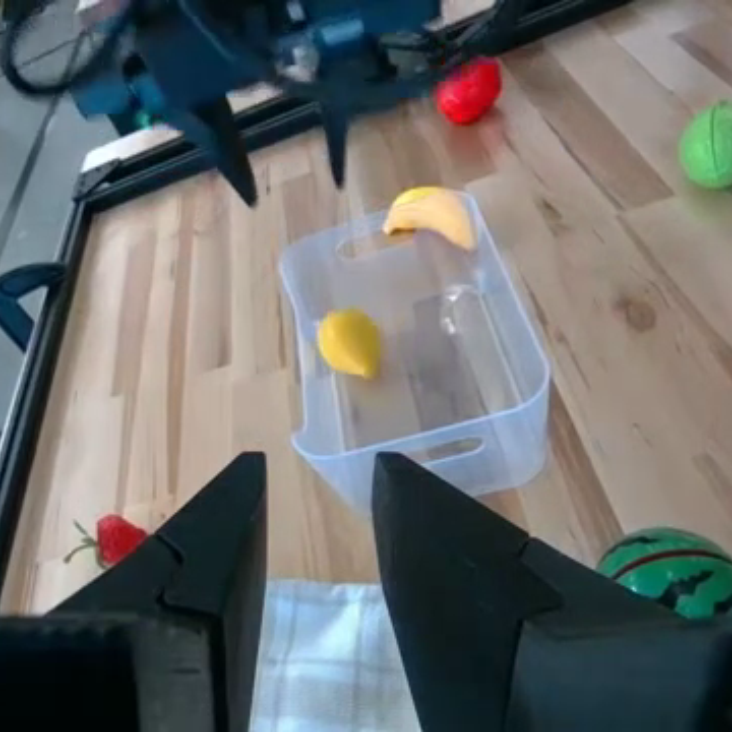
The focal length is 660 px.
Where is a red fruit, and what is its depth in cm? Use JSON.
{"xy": [466, 92], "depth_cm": 62.2}
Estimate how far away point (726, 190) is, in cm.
46.7
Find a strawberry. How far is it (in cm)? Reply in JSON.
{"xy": [114, 539], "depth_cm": 45.7}
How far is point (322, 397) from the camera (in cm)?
49.1
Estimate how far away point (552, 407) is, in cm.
41.1
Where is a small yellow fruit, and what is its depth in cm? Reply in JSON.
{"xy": [350, 332], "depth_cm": 47.3}
